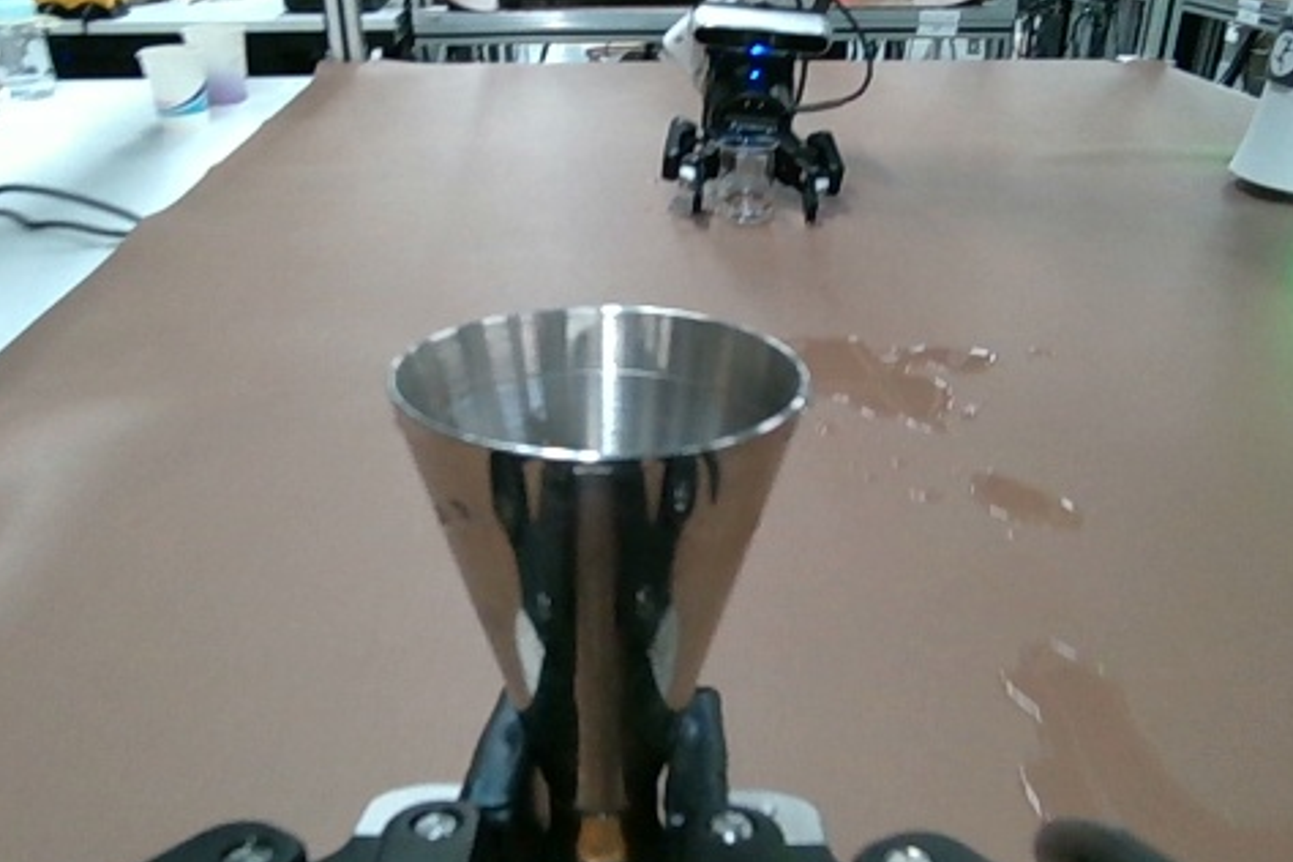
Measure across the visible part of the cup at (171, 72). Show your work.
Actual size ≈ 8.0 cm
Endpoints: (171, 45), (171, 118)
Size in the image = 118 - 45 = 73 px
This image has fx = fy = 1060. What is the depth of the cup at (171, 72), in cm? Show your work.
Distance = focal length * actual size / size in the image = 1060 * 8.0 / 73 = 116.2 cm
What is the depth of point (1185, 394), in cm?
58.9
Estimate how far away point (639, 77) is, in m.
1.412
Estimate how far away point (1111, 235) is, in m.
0.834
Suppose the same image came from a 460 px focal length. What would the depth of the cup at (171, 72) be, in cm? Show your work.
Distance = focal length * actual size / size in the image = 460 * 8.0 / 73 = 50.4 cm
